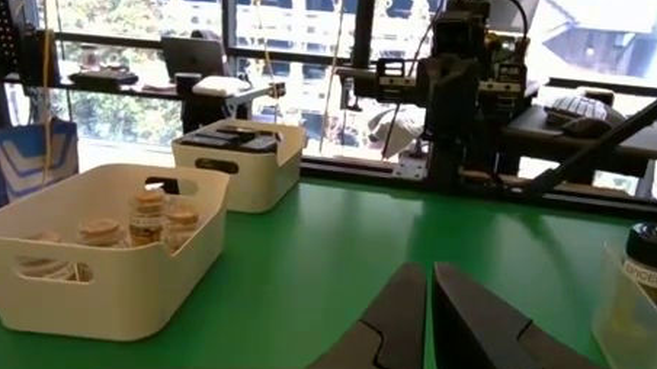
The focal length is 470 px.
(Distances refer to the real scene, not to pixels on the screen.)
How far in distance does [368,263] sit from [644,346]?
275 millimetres

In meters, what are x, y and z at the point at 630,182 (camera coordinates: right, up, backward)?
(0.590, 0.005, -0.868)

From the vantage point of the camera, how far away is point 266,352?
0.367m

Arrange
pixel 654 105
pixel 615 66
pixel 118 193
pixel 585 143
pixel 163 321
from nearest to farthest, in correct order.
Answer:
pixel 163 321 → pixel 118 193 → pixel 654 105 → pixel 585 143 → pixel 615 66

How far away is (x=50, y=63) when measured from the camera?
7.014 feet

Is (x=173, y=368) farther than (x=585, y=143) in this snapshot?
No

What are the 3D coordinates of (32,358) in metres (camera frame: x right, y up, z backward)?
(-0.213, -0.126, -0.354)

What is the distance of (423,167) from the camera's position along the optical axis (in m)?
0.790

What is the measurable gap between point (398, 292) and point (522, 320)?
0.022 m

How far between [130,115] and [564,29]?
289.9 cm

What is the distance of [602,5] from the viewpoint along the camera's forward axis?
9.344 feet

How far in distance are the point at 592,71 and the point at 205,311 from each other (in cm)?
325.9

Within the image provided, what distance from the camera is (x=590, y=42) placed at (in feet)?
9.596

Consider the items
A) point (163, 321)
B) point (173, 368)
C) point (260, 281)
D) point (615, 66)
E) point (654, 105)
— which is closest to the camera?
point (173, 368)

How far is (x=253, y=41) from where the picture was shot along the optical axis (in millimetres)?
3391

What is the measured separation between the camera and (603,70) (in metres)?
2.943

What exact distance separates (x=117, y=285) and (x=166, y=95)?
6.158ft

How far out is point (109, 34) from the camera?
3520 millimetres

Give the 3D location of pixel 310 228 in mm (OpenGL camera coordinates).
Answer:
(-21, -56, -591)

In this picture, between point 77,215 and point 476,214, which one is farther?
point 476,214

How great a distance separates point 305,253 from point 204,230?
12.8cm

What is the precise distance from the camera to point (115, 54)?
3535mm

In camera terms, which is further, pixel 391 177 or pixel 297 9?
pixel 297 9
